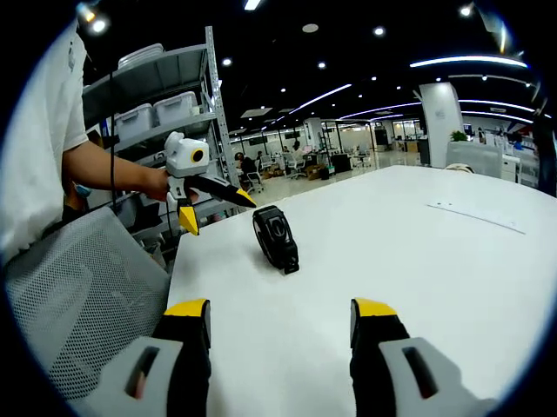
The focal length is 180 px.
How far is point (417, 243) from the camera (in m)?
0.237
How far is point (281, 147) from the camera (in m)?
5.422
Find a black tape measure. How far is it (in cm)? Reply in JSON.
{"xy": [271, 228], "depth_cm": 26.9}
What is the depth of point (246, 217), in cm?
56.4
